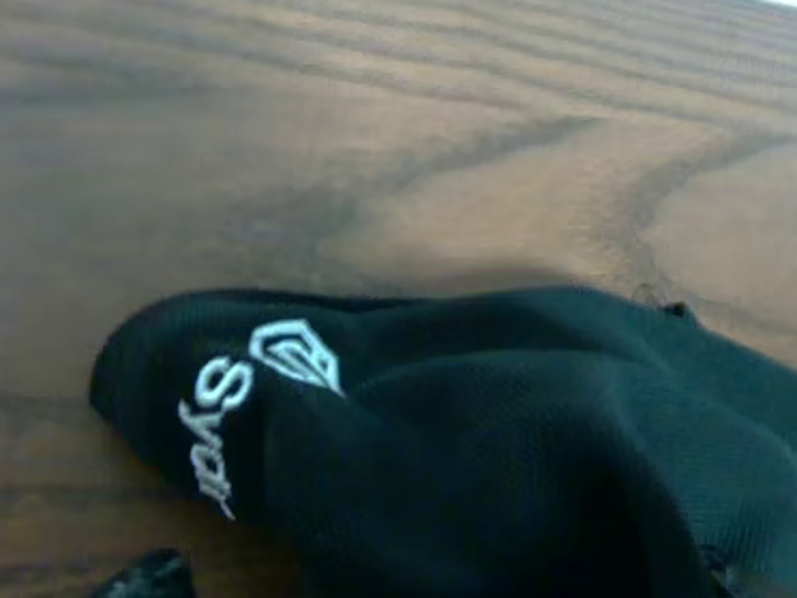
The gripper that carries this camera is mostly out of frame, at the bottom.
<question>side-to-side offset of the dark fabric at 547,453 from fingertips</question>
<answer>right 1.8 centimeters</answer>
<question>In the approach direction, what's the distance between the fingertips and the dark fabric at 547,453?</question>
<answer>roughly 1.7 centimeters</answer>
